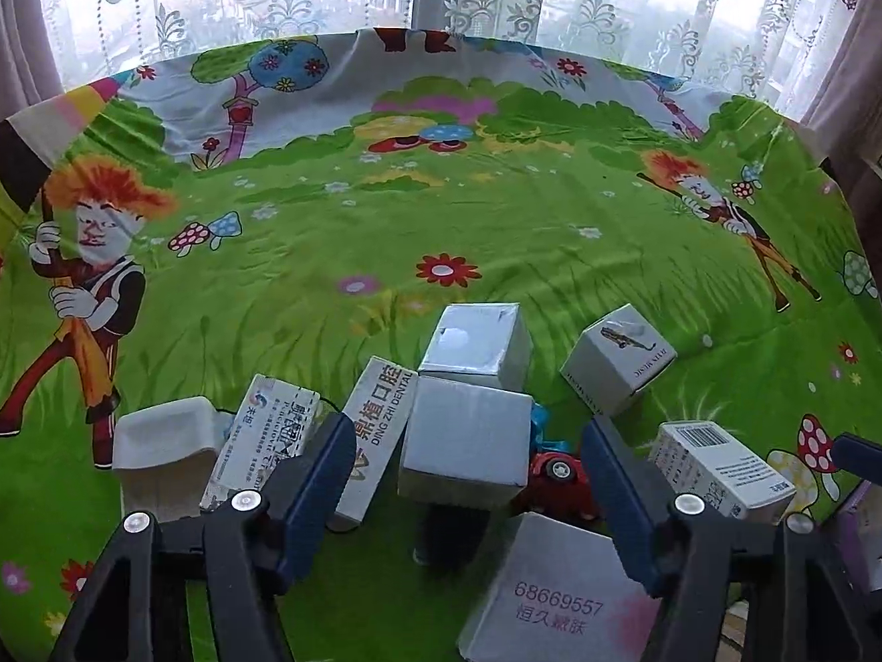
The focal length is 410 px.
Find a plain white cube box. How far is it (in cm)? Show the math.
Pixel: (467, 434)
Opposite edges: (405, 435), (528, 458)
Span in the image = sqrt((528 - 405)^2 + (458 - 435)^2) = 125 px
Actual span: about 4.0 cm
Depth = focal length * actual span / span in the image = 410 * 4.0 / 125 = 13.1 cm
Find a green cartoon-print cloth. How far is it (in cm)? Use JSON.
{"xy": [274, 208], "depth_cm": 29.3}
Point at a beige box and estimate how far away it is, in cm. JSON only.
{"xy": [620, 353], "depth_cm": 19.3}
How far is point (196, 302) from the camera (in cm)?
22.7
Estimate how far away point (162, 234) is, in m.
0.261
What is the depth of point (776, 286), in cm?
31.9
